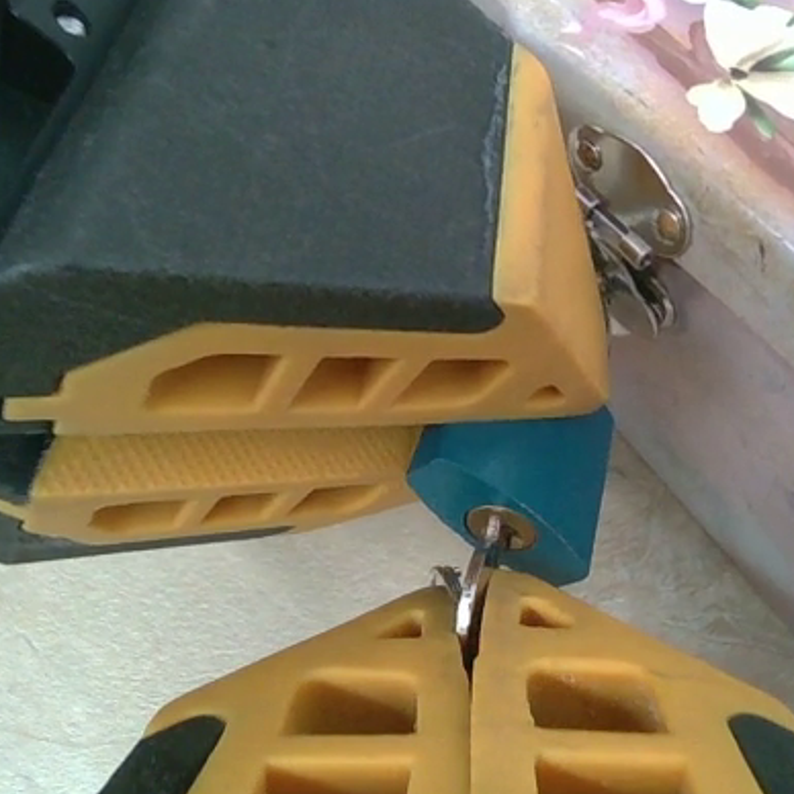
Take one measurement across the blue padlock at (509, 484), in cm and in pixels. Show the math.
Physical size ≈ 2.4 cm
Edges: (411, 467), (601, 500)
Size in the image = √((601 − 411)² + (500 − 467)²) = 193 px
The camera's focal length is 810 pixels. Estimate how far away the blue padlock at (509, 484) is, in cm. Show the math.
Depth = focal length × physical size ÷ size in the image = 810 × 2.4 ÷ 193 = 10.1 cm
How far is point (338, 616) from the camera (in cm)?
15.3
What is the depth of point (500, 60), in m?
0.08
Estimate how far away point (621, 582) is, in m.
0.15
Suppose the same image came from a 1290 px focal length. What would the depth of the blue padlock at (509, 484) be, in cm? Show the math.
Depth = focal length × physical size ÷ size in the image = 1290 × 2.4 ÷ 193 = 16.0 cm
